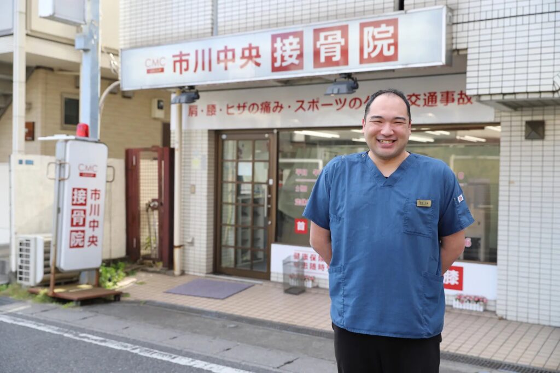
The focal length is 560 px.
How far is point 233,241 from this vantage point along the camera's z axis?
9977 mm

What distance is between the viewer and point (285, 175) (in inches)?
372

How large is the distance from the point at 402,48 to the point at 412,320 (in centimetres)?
493

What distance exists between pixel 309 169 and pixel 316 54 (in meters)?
2.30

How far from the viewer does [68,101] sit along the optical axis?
12422 mm

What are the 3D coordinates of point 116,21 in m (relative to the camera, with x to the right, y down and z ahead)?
(-3.51, -3.54, 11.97)

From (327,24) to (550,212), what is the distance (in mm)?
3721

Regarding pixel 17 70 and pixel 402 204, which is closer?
pixel 402 204

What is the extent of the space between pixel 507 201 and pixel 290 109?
12.0 ft

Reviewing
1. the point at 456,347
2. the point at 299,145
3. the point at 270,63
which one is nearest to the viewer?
the point at 456,347

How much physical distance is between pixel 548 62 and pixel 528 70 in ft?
0.71

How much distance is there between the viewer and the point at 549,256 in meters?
6.95

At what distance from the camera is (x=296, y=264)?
9008 mm

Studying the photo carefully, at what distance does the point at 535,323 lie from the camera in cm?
705

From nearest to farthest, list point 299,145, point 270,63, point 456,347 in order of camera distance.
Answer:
1. point 456,347
2. point 270,63
3. point 299,145

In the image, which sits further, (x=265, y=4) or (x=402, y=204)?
(x=265, y=4)

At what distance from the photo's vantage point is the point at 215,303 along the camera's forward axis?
820 cm

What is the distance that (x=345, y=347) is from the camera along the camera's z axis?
2.75 m

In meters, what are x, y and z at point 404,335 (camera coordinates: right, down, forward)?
(0.59, 0.70, 2.61)

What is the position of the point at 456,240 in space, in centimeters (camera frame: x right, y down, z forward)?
(88, 27, 279)

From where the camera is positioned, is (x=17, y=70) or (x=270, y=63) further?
(x=17, y=70)

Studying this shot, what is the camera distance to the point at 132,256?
10945 millimetres

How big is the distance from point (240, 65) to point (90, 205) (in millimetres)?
3017
